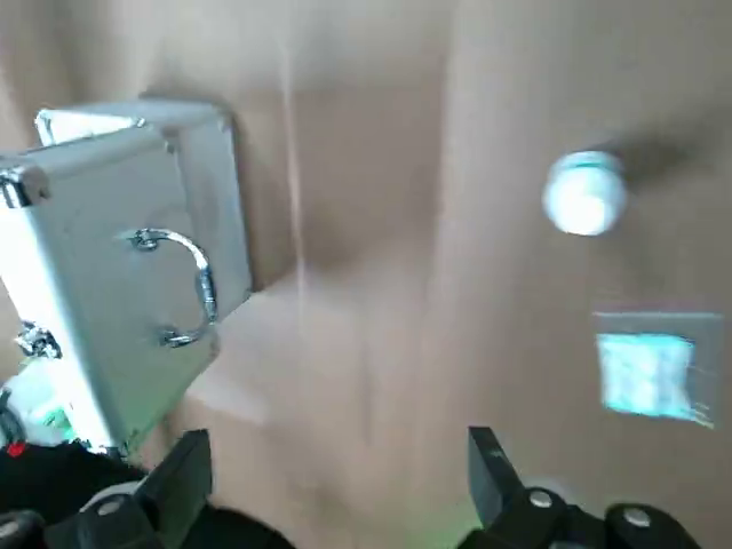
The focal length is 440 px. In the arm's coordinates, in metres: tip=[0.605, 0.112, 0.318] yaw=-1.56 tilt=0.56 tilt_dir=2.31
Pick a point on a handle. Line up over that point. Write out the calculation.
Handle: pixel (145, 239)
Spot straight below the gripper: (502, 194)
Offset right in the picture ~ -0.287 m
Offset up in the picture ~ -0.033 m
Picture right, in the arm's axes = (cos(yaw), sin(yaw)) = (cos(-1.56), sin(-1.56)) = (0.011, -1.000)
Picture up, in the arm's axes = (-sin(yaw), cos(yaw)) = (1.000, 0.011)
Move = offset right * picture right + offset up * picture up = -0.287 * (0.011, -1.000) + (-0.033) * (1.000, 0.011) = (-0.036, 0.287) m
New position = tip + move = (0.605, 0.112) + (-0.036, 0.287) = (0.569, 0.399) m
Length of the move = sqrt((-0.036)**2 + 0.287**2) = 0.289 m
Lined up before moving (within 0.02 m)? 0.289 >= 0.02, so no
